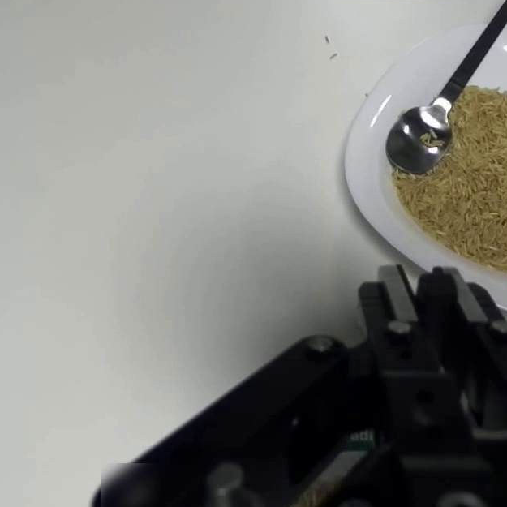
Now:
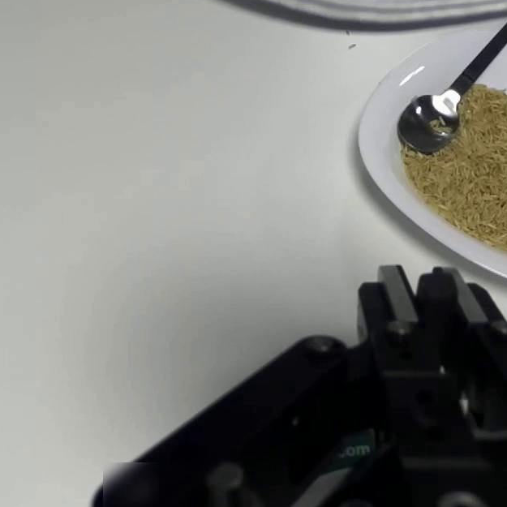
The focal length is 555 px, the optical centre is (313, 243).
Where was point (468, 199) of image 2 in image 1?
[466, 221]
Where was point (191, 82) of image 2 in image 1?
[170, 118]
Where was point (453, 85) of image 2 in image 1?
[441, 93]
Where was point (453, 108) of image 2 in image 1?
[444, 118]
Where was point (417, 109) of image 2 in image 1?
[404, 128]
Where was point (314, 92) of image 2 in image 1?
[298, 113]
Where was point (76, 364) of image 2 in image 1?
[81, 439]
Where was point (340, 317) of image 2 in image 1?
hidden
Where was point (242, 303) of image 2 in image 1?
[241, 357]
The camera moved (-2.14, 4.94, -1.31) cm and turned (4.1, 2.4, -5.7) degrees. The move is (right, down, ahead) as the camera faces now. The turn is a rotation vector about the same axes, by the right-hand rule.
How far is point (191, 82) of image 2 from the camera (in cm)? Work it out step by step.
Same point in image 1: (170, 118)
Lens distortion: small
Without the rotation = (170, 118) rotated by (-4.1, -2.4, 5.7) degrees = (158, 143)
Parallax in y = 143 - 82 = 61 px
Pixels from centre = 143 - 243 = -100 px
Depth = (focal length * move down - pixels from centre * move ahead) / parallax = (555 * 4.94 - (-100) * (-1.31)) / 61 = (2741.7 - 131) / 61 = 2610.7 / 61 = 42.8 cm
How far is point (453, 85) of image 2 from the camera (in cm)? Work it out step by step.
Same point in image 1: (441, 93)
Lens distortion: small
Without the rotation = (441, 93) rotated by (-4.1, -2.4, 5.7) degrees = (427, 148)
Parallax in y = 148 - 85 = 63 px
Pixels from centre = 148 - 243 = -95 px
Depth = (focal length * move down - pixels from centre * move ahead) / parallax = (555 * 4.94 - (-95) * (-1.31)) / 63 = (2741.7 - 124.45) / 63 = 2617.25 / 63 = 41.5 cm
